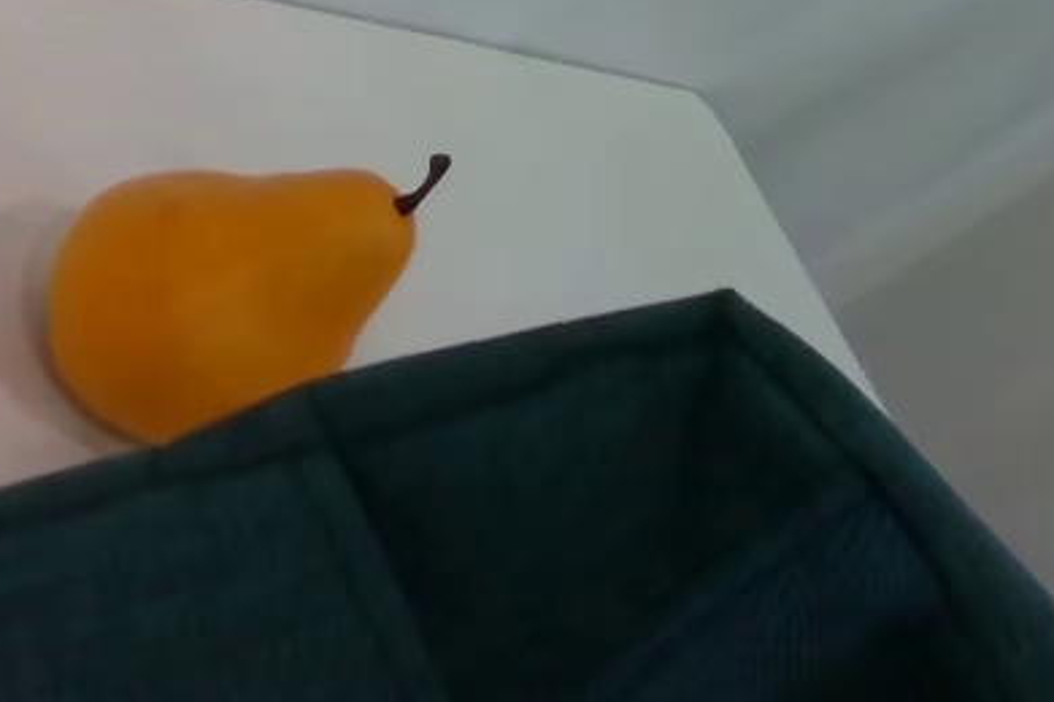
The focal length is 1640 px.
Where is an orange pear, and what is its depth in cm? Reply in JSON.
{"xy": [217, 290], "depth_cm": 37.3}
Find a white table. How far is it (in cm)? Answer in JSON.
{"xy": [547, 174], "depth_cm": 66.6}
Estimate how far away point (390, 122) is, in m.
0.587
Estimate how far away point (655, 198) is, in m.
0.746
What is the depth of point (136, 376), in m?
0.375
